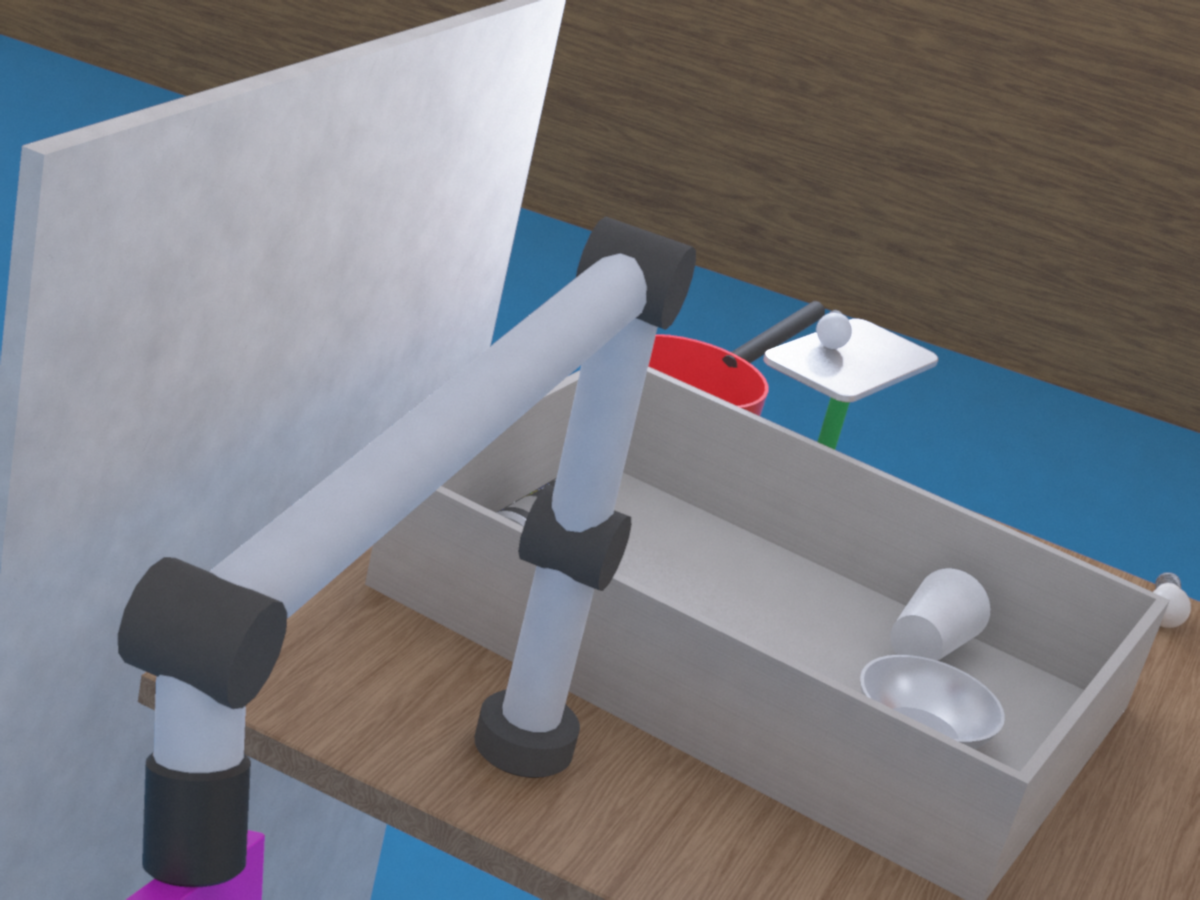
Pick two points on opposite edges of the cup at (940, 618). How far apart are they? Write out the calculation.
Physical span ≈ 6.8 cm
Endpoints: (911, 599), (970, 639)
Span in the image = sqrt((970 - 911)^2 + (639 - 599)^2) = 71 px
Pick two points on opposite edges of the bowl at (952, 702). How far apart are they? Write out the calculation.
Physical span ≈ 12.6 cm
Endpoints: (870, 662), (1001, 726)
Span in the image = sqrt((1001 - 870)^2 + (726 - 662)^2) = 146 px
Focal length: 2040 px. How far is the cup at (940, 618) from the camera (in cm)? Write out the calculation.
Distance from the camera = focal length * physical span / span in the image = 2040 * 6.8 / 71 = 195.4 cm
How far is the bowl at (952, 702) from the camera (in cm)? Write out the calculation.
Distance from the camera = focal length * physical span / span in the image = 2040 * 12.6 / 146 = 176.1 cm
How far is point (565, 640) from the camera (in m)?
1.569
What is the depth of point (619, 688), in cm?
170.2
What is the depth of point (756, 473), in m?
2.032
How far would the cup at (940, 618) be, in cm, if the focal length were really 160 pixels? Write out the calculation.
Distance from the camera = focal length * physical span / span in the image = 160 * 6.8 / 71 = 15.3 cm
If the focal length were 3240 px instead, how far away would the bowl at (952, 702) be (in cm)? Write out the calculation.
Distance from the camera = focal length * physical span / span in the image = 3240 * 12.6 / 146 = 279.6 cm
